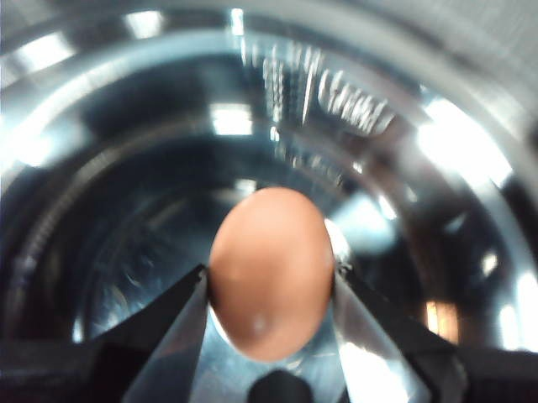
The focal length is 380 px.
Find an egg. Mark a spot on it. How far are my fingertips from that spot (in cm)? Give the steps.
Where the fingertips would meet: at (275, 273), depth ≈ 13.4 cm
Egg: at (271, 259), depth ≈ 11.4 cm
Ahead = object depth − fingertip depth = 11.4 − 13.4 = -2.0 cm
Right of the fingertips ≈ -0.1 cm
Down from the fingertips ≈ -0.8 cm
Straight-line distance = √(ahead² + right² + down²) = √((-2.0)² + (-0.1)² + (-0.8)²) = 2.2 cm
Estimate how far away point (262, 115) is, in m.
0.178
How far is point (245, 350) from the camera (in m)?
0.119
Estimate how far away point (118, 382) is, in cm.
6.5
